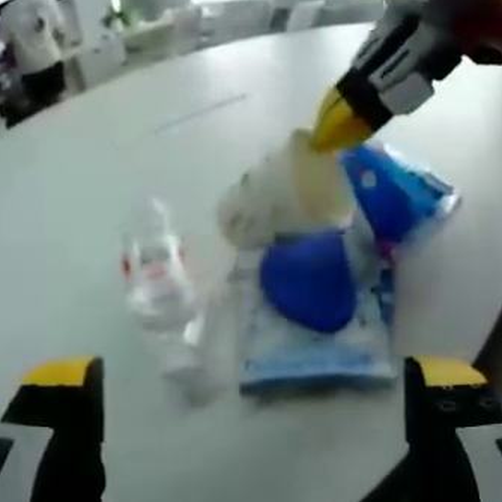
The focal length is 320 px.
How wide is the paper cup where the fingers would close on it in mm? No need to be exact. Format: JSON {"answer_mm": 53}
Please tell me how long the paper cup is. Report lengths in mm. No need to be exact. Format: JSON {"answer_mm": 92}
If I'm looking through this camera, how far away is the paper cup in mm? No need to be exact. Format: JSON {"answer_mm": 181}
